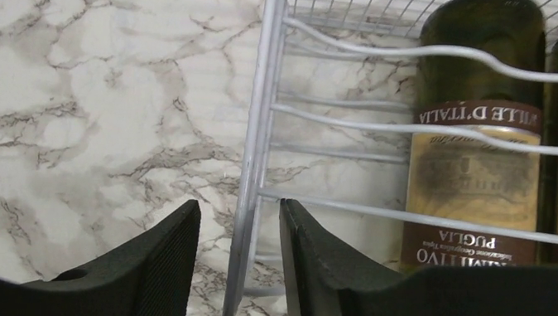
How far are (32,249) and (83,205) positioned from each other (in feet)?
0.174

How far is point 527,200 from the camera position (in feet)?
0.677

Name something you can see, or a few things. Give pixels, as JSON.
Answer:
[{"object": "wine rack", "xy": [266, 82]}]

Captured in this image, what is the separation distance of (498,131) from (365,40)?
0.439 feet

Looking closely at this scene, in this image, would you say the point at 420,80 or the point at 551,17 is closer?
the point at 420,80

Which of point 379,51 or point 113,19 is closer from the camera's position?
point 379,51

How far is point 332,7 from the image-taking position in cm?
30.0

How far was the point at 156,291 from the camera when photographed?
0.077 metres

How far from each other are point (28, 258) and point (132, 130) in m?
0.130

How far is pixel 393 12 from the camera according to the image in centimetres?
30.1

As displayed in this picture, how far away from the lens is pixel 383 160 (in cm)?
28.7

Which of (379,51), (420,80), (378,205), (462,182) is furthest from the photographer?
(378,205)

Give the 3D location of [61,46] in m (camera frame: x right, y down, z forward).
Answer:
(-0.185, -0.094, 0.293)

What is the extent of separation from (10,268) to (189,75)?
21.1cm

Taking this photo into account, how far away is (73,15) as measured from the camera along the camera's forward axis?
29.6 cm

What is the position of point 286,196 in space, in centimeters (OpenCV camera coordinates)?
(0.5, 2.8, 26.9)

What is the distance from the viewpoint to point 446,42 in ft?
0.756

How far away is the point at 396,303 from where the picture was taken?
4.0cm
